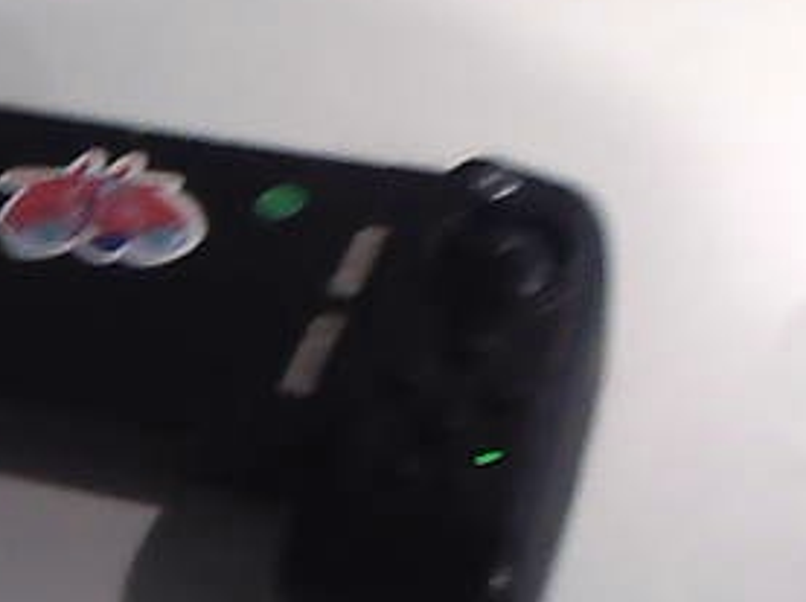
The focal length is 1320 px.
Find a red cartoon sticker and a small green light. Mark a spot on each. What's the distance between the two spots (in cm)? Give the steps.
Red cartoon sticker: at (94, 207), depth ~ 27.8 cm
Small green light: at (274, 205), depth ~ 27.6 cm
Offset in the image plane ~ 3.8 cm
Depth offset = 27.8 - 27.6 = 0.2 cm
Total distance = sqrt(offset in the image plane**2 + depth offset**2) = sqrt(3.8**2 + 0.2**2) = 3.8 cm
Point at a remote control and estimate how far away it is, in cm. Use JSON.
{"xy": [359, 344], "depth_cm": 24.4}
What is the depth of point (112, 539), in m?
0.25
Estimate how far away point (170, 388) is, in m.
0.24
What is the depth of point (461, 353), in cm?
23.4
